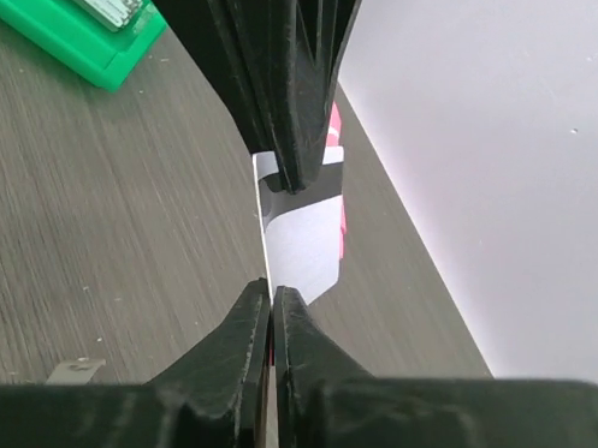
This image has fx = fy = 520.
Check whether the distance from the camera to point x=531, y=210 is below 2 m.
Yes
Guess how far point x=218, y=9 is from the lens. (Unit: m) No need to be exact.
0.14 m
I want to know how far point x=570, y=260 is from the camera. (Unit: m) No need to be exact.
0.66 m
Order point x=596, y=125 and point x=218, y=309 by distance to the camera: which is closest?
Point x=218, y=309
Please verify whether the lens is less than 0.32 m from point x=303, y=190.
Yes
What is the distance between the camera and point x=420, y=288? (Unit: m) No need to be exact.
0.67 m
